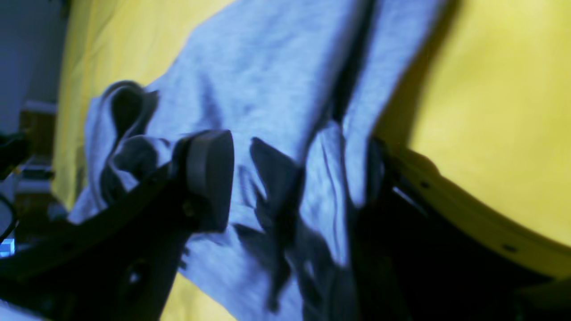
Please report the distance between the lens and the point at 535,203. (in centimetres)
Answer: roughly 6.4 centimetres
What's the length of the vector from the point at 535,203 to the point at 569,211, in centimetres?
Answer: roughly 0.6 centimetres
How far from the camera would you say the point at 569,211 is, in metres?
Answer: roughly 0.059 metres
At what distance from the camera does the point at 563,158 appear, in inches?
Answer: roughly 2.4 inches
